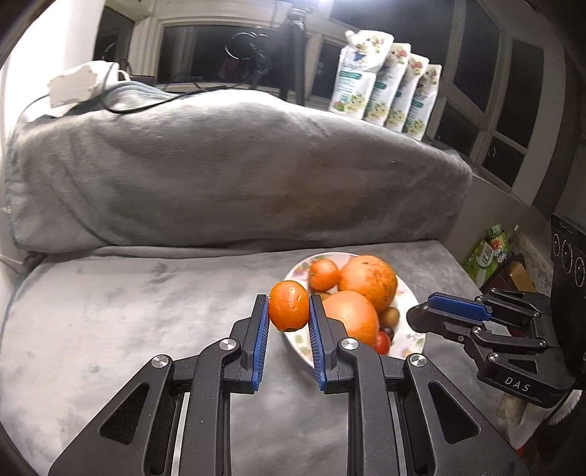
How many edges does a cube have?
Twelve edges
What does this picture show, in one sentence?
It shows robot grippers working around a plate of fruit on a grey, fabric-like surface.
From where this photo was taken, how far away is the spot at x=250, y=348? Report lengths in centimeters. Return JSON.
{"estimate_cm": 7.7}
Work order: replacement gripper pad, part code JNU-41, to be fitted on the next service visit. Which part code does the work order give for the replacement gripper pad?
The part code is JNU-41.
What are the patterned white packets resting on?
They are on top of the long grey cushioned form.
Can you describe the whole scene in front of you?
A long grey cushioned form stands behind a grey surface, with windows in the background. A white plate of round fruit sits on the surface, and a black gripper with blue parts reaches in from the bottom. Another black robot arm comes in from the right, and patterned packets stand on top of the cushioned form.
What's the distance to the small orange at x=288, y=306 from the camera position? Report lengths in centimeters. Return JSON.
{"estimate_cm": 11.0}
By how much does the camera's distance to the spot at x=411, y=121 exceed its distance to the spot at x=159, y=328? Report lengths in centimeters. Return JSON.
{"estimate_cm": 24.8}
